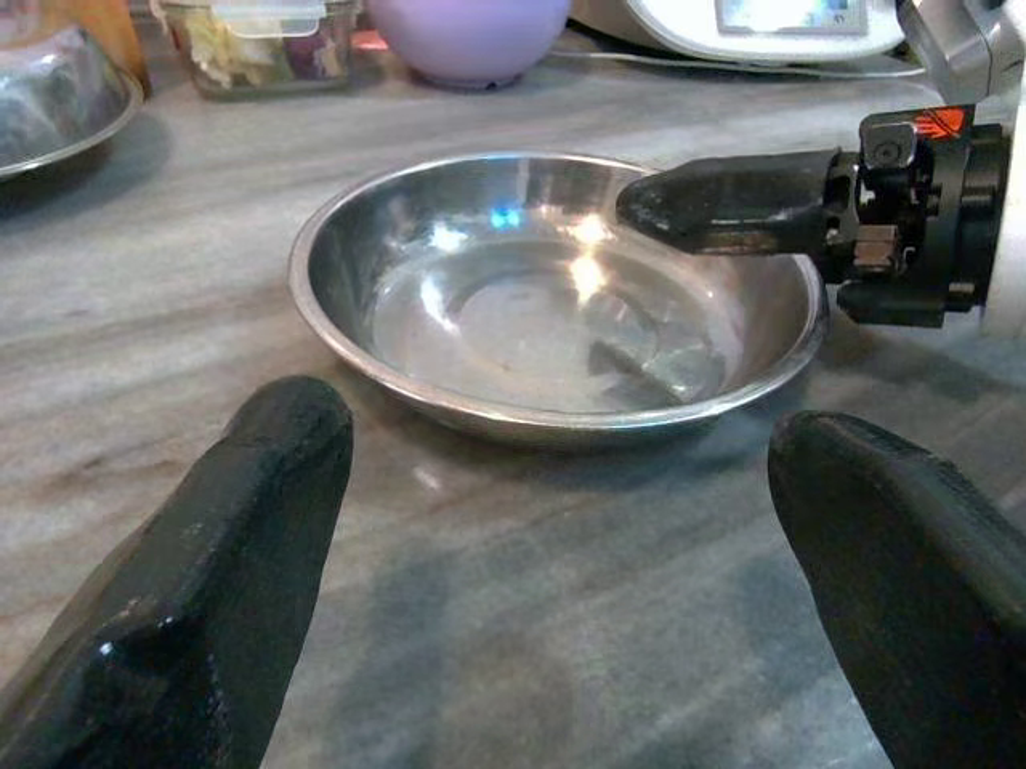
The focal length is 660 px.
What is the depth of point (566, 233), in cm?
24.7
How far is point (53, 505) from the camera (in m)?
0.148
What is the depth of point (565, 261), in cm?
23.4
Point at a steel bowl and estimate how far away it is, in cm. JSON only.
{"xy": [478, 281], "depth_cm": 22.4}
